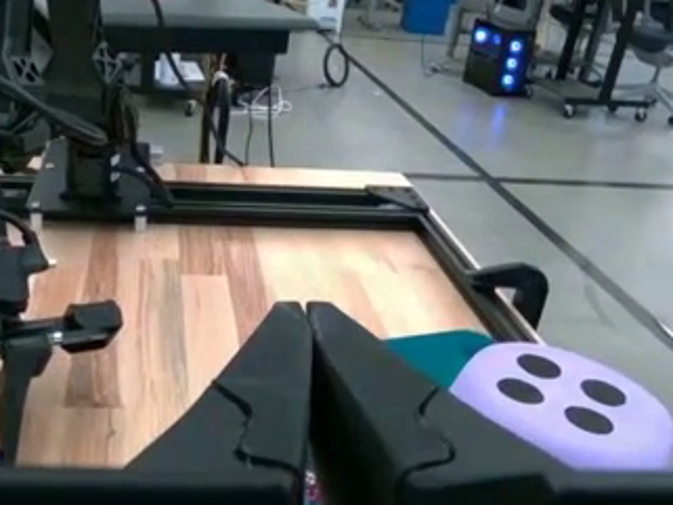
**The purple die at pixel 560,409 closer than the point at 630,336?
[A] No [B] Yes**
B

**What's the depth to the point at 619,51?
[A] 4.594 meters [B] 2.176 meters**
A

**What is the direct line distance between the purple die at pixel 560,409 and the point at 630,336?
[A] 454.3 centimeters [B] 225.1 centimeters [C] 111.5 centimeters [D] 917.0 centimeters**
B

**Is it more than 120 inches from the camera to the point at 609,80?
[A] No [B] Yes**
B

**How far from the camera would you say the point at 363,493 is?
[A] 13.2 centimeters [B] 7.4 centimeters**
B

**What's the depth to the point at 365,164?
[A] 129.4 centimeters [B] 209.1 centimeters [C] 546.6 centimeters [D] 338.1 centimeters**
D

